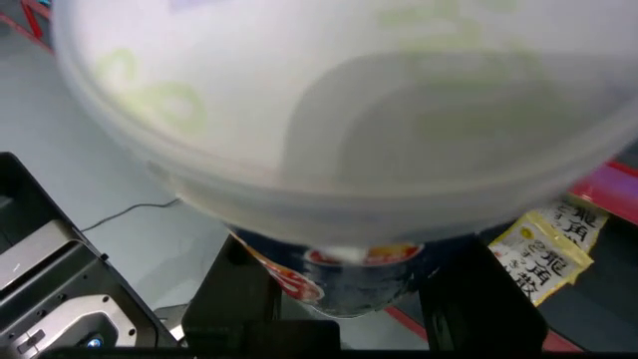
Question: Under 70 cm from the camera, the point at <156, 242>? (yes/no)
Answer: no

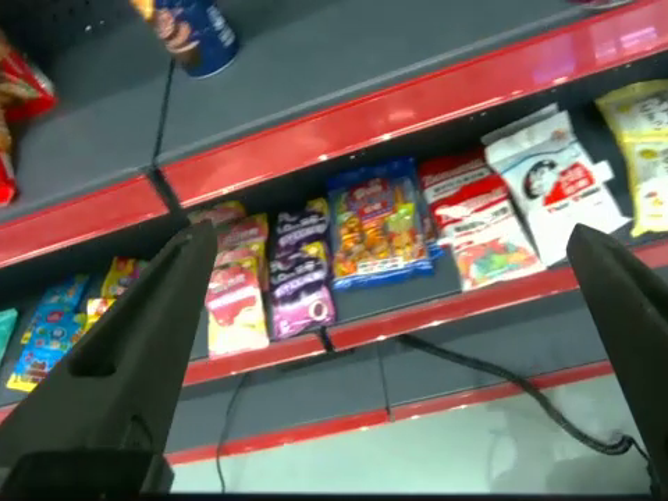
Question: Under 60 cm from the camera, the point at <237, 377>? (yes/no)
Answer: no

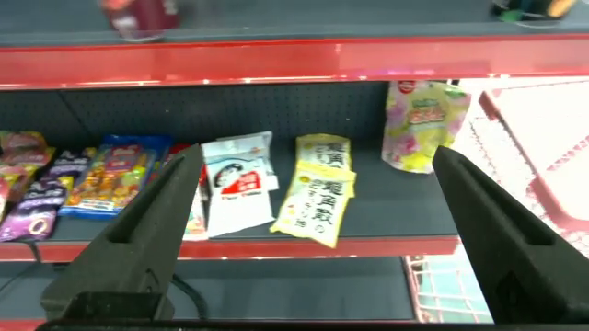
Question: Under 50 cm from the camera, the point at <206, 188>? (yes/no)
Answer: no

